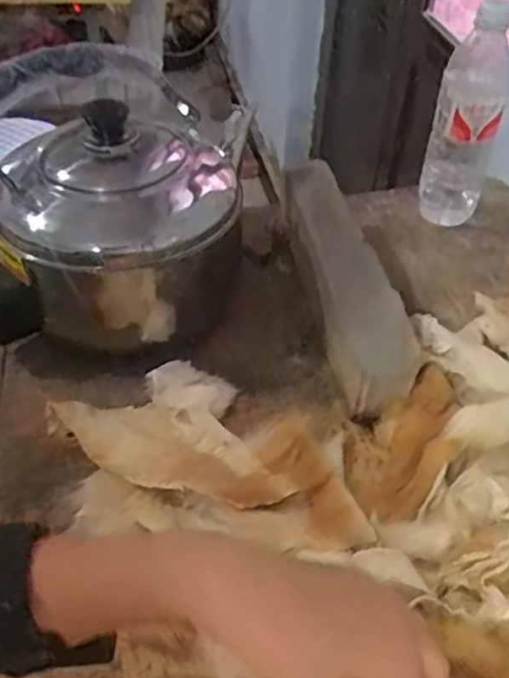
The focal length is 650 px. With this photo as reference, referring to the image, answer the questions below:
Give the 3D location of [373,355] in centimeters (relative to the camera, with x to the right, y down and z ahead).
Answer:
(9.8, 1.4, 52.7)

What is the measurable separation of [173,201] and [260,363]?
0.519ft

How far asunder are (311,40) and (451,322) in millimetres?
1843

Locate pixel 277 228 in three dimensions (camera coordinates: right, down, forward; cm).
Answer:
(2.6, -12.2, 72.1)

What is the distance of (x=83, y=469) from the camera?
48.1 centimetres

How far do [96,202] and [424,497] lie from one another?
0.342 metres

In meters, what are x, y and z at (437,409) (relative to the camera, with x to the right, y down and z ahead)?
(0.148, 0.057, 0.515)

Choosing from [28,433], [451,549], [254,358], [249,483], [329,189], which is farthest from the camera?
[329,189]

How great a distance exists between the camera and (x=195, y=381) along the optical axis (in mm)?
559

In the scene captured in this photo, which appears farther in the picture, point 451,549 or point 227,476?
point 227,476

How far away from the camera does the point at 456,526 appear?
1.380 feet

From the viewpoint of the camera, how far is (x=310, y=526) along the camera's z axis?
448 mm

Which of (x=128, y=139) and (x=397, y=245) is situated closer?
(x=128, y=139)

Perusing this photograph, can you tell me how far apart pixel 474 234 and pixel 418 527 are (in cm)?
42.0

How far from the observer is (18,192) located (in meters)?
0.536

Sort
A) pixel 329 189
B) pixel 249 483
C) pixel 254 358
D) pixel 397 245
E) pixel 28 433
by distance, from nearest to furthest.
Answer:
pixel 249 483 → pixel 28 433 → pixel 254 358 → pixel 329 189 → pixel 397 245

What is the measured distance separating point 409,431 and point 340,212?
228 millimetres

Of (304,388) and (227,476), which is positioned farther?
(304,388)

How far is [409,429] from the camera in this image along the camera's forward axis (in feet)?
1.659

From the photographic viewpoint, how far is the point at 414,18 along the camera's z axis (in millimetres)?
1596

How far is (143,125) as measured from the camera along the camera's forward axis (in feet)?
1.871

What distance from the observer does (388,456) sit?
0.507 metres

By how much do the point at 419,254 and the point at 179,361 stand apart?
0.314 meters
